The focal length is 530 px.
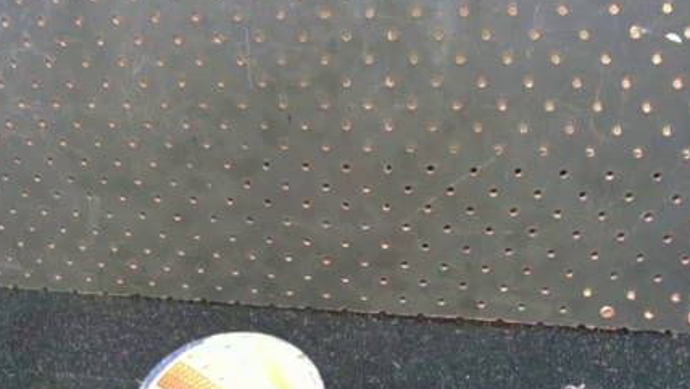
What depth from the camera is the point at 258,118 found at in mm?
326

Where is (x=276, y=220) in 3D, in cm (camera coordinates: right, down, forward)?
(-4.5, 1.7, 34.4)

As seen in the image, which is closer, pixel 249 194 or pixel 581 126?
pixel 581 126

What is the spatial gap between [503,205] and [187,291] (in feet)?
0.73

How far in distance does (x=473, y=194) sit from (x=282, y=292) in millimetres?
142

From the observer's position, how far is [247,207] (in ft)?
1.13

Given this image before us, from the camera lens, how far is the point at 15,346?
33.0 centimetres

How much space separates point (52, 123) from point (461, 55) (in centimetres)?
26.4

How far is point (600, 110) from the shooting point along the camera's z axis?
301 millimetres

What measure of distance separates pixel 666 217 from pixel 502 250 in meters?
0.09

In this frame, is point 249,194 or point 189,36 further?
point 249,194

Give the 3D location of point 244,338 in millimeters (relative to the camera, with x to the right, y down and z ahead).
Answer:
(-52, 74, 265)

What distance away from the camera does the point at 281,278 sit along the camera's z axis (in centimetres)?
35.7

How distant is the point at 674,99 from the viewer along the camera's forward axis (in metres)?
0.29

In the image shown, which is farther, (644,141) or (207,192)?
(207,192)

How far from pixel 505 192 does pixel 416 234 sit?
0.06 meters

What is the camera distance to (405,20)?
299 millimetres

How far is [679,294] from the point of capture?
324 mm

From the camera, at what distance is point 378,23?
0.30 meters

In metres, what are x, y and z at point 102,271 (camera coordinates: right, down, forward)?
(-0.179, 0.057, 0.374)

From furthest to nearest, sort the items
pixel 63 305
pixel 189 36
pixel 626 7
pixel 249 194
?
pixel 63 305
pixel 249 194
pixel 189 36
pixel 626 7

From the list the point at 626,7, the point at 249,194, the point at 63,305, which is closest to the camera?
the point at 626,7

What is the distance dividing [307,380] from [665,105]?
23.7 cm
